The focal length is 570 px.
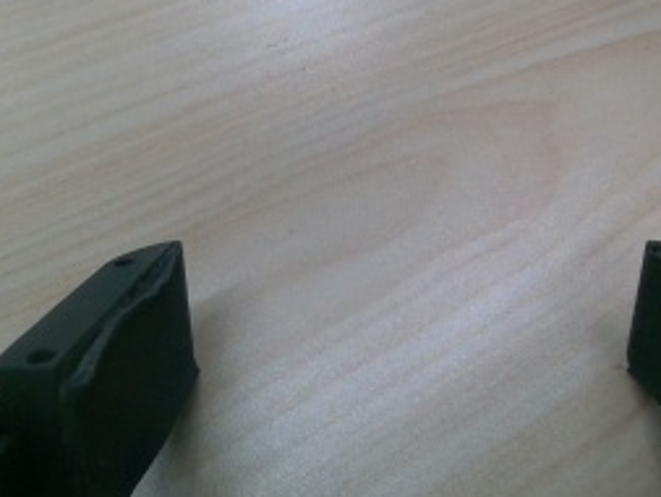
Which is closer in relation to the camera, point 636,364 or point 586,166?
point 636,364

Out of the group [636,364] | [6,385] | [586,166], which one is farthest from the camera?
[586,166]

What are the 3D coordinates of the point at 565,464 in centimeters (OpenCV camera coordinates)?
(4.0, 3.7, 9.5)

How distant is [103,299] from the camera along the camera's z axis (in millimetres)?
74

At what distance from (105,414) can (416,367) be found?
2.20 inches

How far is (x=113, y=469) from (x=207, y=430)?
33 millimetres

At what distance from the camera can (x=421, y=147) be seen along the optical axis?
0.13 metres

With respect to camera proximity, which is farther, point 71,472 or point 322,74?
point 322,74

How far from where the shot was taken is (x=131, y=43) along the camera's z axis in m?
0.15

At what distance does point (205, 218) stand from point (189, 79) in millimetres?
40

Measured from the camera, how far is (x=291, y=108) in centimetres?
13.4

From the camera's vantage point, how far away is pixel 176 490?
96 millimetres

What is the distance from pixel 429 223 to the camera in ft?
0.39

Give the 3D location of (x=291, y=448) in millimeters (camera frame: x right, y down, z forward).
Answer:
(-7, 34, 98)

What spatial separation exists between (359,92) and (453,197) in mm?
36

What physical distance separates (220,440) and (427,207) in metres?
0.06

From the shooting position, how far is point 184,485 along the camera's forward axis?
0.317 ft

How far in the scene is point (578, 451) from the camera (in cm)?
9.6

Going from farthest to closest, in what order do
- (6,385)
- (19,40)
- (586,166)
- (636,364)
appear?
1. (19,40)
2. (586,166)
3. (636,364)
4. (6,385)

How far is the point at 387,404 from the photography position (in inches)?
3.97

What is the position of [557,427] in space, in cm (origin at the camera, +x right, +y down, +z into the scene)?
(4.0, 3.1, 9.8)

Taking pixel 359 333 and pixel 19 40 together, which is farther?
pixel 19 40
